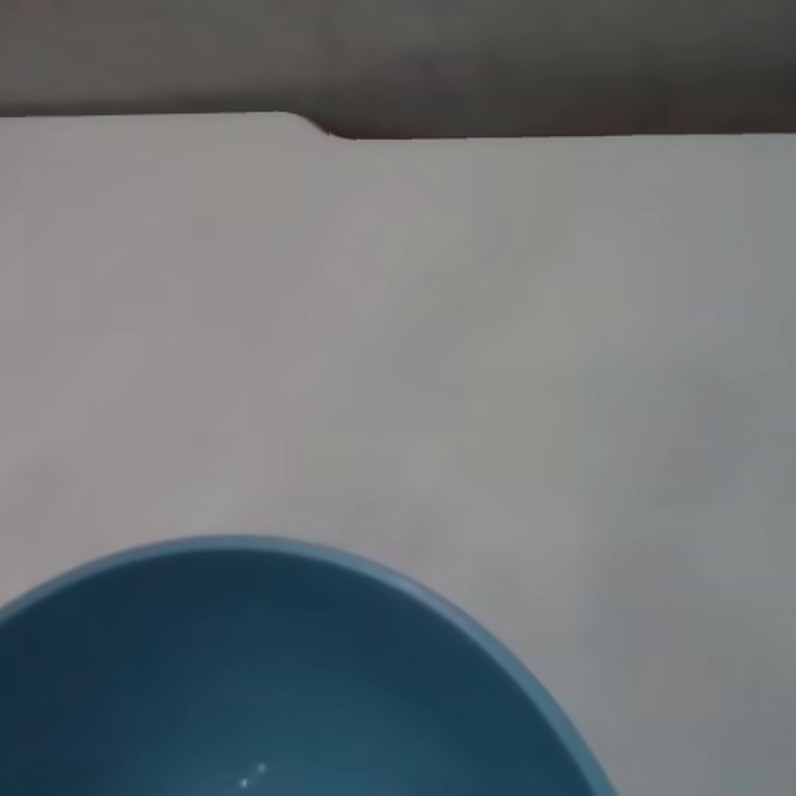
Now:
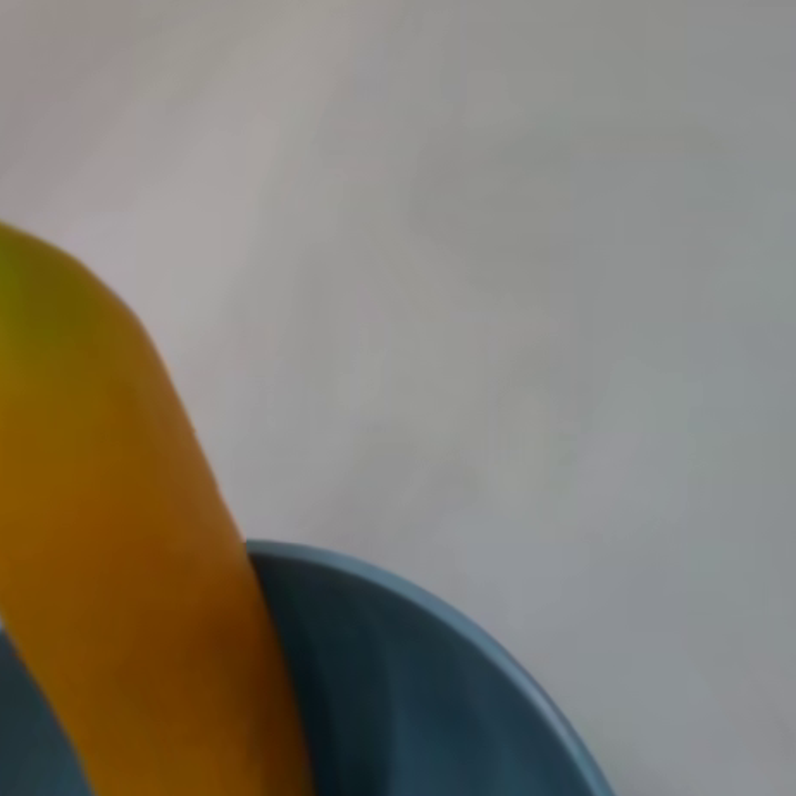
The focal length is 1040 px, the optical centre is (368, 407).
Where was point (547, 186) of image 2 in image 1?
[544, 447]
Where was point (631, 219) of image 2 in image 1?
[624, 480]
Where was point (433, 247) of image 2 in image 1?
[439, 503]
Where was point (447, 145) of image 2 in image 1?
[450, 407]
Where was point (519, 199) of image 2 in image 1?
[519, 458]
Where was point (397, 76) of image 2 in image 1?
[403, 344]
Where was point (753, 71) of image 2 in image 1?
[729, 343]
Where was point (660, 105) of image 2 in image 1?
[645, 374]
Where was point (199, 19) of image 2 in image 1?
[223, 292]
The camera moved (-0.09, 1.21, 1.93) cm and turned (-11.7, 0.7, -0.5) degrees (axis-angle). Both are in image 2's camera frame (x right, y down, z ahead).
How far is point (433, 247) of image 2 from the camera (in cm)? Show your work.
Same point in image 1: (439, 503)
Lens distortion: small
Without the rotation = (439, 503) rotated by (11.7, -0.7, 0.5) degrees = (426, 290)
Parallax in y = 290 - 247 = 43 px
Pixels from centre = 290 - 407 = -117 px
Depth = (focal length * move down - pixels from centre * move ahead) / parallax = (1040 * 1.21 - (-117) * 1.93) / 43 = (1258.4 - (-225.81)) / 43 = 1484.21 / 43 = 34.5 cm
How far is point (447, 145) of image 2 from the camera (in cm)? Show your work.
Same point in image 1: (450, 407)
Lens distortion: small
Without the rotation = (450, 407) rotated by (11.7, -0.7, 0.5) degrees = (440, 192)
Parallax in y = 192 - 145 = 47 px
Pixels from centre = 192 - 407 = -215 px
Depth = (focal length * move down - pixels from centre * move ahead) / parallax = (1040 * 1.21 - (-215) * 1.93) / 47 = (1258.4 - (-414.95)) / 47 = 1673.35 / 47 = 35.6 cm
